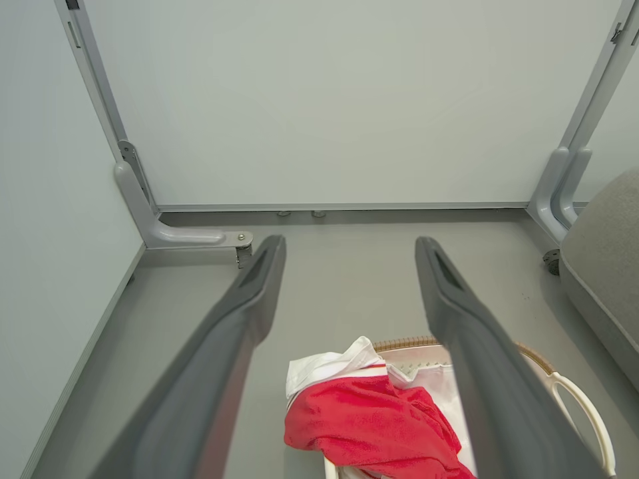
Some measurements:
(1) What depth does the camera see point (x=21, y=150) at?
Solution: 38.1 centimeters
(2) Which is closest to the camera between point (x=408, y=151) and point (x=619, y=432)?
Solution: Point (x=619, y=432)
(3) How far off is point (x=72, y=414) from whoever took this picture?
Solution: 51.7 centimeters
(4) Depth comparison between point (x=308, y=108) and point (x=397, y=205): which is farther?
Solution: Point (x=397, y=205)
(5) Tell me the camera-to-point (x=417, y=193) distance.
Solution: 79.4 centimeters
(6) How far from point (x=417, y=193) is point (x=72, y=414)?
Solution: 79.3 centimeters
